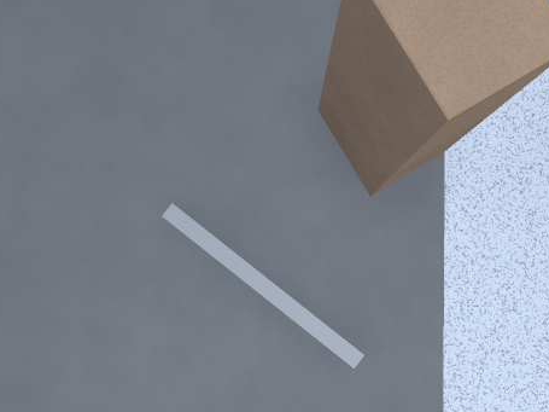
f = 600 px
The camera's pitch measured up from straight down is 7 deg.
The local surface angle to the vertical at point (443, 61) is 90 deg.
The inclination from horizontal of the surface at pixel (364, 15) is 90 deg.
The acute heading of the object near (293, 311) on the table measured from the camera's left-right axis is 38 deg.
